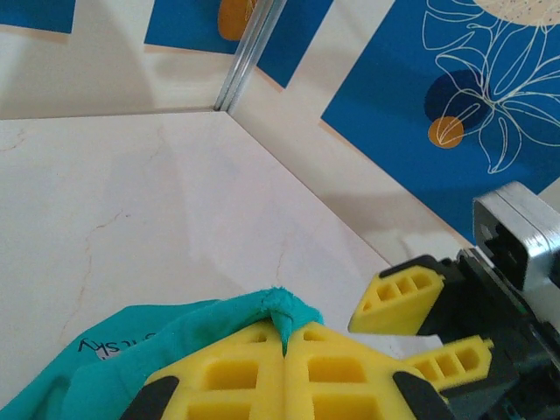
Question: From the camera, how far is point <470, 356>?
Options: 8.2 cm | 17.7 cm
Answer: 17.7 cm

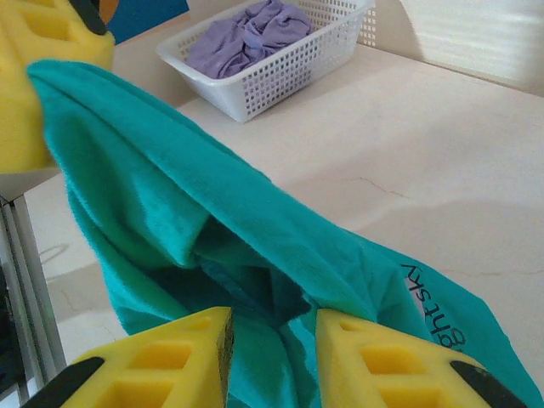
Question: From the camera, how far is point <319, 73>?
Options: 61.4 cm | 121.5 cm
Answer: 61.4 cm

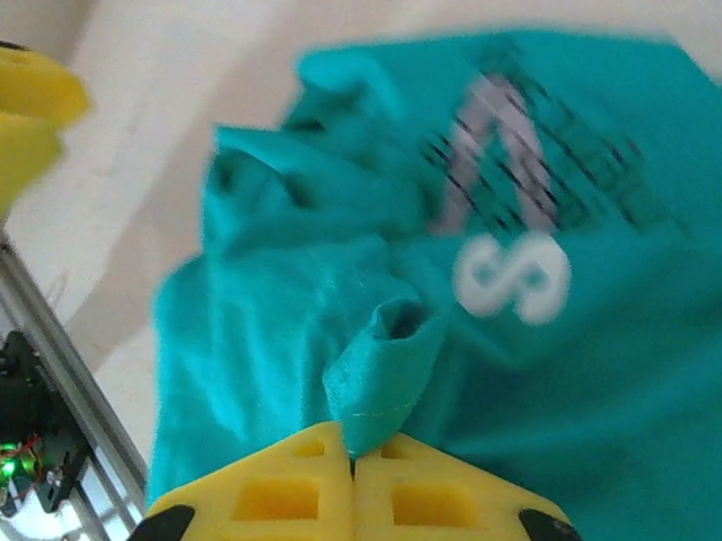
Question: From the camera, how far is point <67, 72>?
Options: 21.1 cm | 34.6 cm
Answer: 21.1 cm

